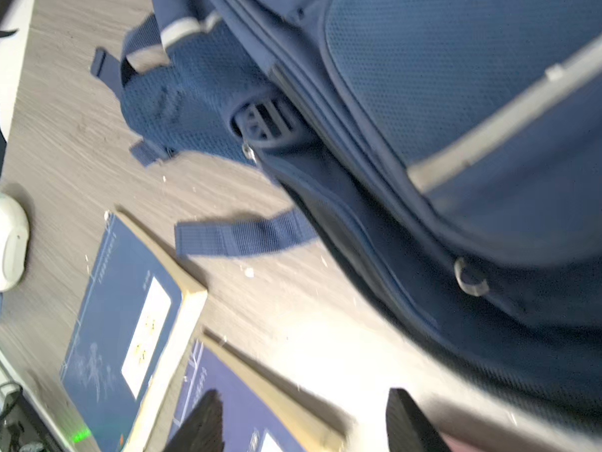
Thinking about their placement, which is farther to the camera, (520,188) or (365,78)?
(365,78)

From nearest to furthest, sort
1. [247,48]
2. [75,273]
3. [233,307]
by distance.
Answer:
[247,48] < [233,307] < [75,273]

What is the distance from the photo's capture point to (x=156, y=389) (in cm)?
28.4

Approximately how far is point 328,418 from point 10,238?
39.9 centimetres

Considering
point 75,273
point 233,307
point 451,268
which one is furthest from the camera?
point 75,273

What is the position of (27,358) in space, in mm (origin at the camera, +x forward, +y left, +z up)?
(420, 327, -147)

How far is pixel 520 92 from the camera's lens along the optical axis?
0.372ft

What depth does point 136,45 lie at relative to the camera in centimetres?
25.2

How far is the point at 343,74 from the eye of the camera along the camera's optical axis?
0.494 feet

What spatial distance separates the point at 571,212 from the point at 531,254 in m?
0.02

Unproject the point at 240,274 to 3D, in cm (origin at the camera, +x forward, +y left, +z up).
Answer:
(25.6, 4.5, -3.4)

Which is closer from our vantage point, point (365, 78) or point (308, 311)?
point (365, 78)

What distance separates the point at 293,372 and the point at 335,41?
0.19 meters

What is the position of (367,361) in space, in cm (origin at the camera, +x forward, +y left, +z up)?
(20.8, -4.1, -7.7)

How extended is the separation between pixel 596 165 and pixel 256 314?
0.21m

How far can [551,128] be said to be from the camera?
107 mm

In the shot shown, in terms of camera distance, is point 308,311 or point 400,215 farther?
point 308,311

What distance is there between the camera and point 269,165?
177mm

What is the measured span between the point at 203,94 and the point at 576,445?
0.26 m

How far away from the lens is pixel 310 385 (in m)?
0.23

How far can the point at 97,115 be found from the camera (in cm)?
34.7

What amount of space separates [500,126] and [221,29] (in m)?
0.17

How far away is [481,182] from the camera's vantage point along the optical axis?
118mm
